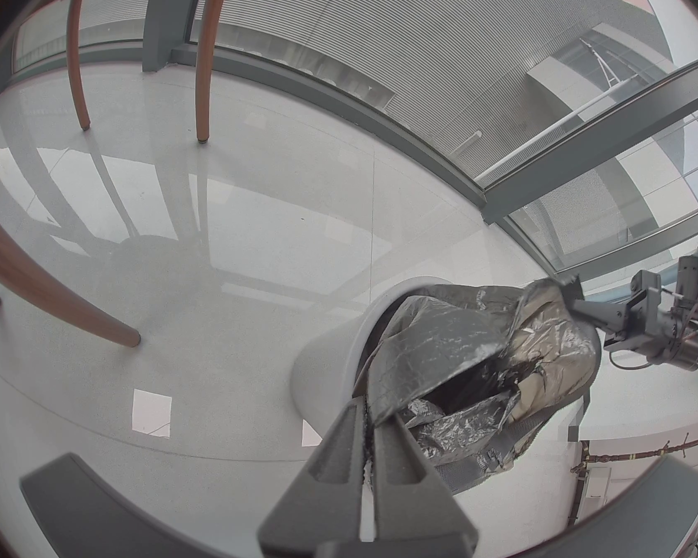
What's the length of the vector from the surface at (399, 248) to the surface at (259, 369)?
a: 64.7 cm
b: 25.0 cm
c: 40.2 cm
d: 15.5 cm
c: 40.2 cm
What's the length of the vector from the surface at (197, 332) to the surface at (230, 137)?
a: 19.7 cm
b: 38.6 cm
b: 38.6 cm
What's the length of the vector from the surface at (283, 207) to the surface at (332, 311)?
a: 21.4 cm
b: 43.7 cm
a: 21.4 cm
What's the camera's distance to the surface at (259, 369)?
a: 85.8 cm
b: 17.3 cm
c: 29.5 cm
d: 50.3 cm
c: 29.5 cm
